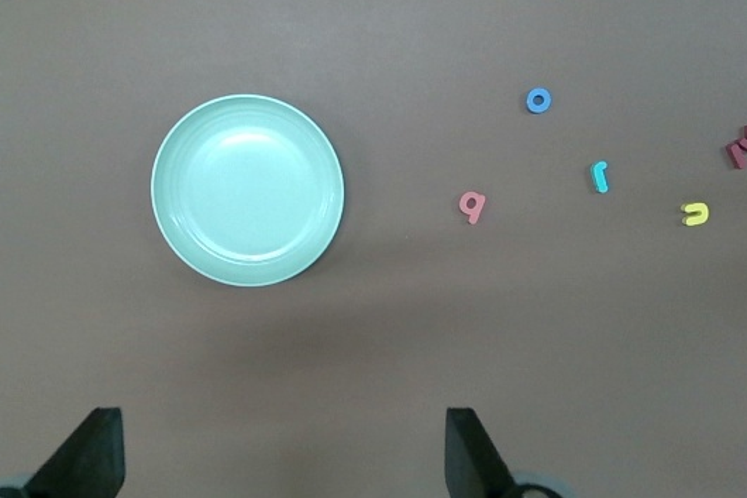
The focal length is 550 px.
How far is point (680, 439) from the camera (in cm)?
62.1
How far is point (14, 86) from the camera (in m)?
0.570
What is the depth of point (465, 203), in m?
0.579
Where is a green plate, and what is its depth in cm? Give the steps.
Position in the image: (248, 181)
Opposite edges: (151, 190), (343, 190)
Apparent size = 343 - 151 = 192 px
Actual size ≈ 19.7 cm
Distance from the camera = focal length * actual size / apparent size = 550 * 19.7 / 192 = 56.4 cm
